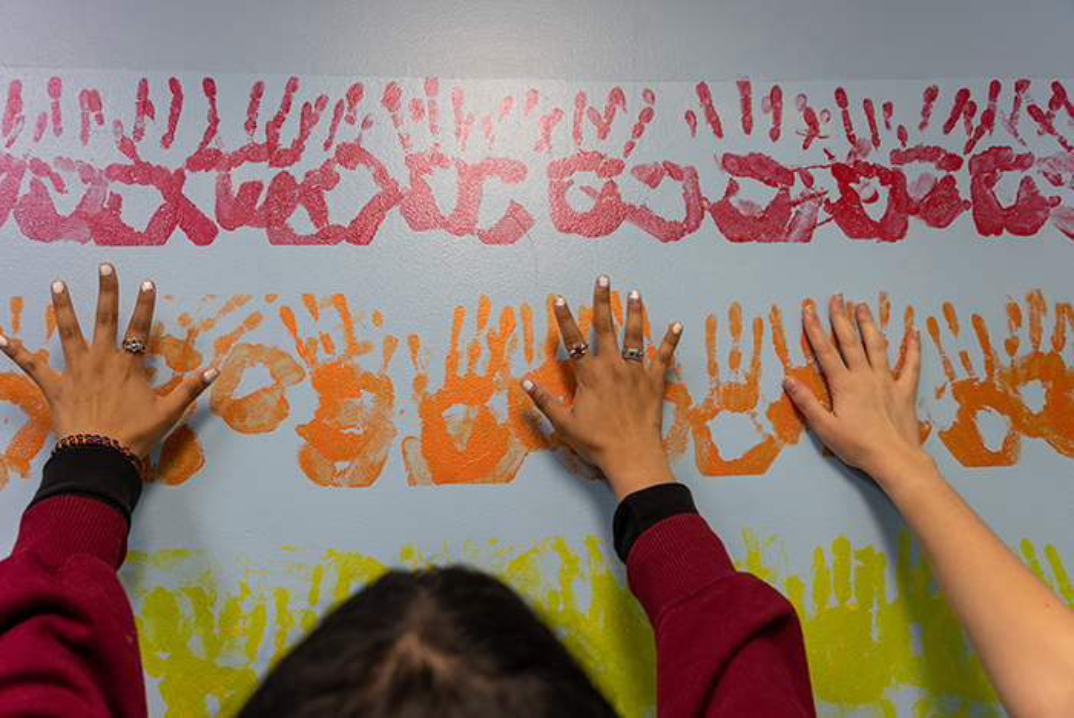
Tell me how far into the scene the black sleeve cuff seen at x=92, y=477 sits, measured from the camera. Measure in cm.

About 54.6 cm

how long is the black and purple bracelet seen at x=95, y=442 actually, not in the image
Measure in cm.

About 6.9 cm

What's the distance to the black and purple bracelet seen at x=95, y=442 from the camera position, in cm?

About 56.1 cm

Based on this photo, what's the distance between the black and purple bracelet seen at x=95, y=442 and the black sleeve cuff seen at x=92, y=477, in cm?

About 3.1 cm

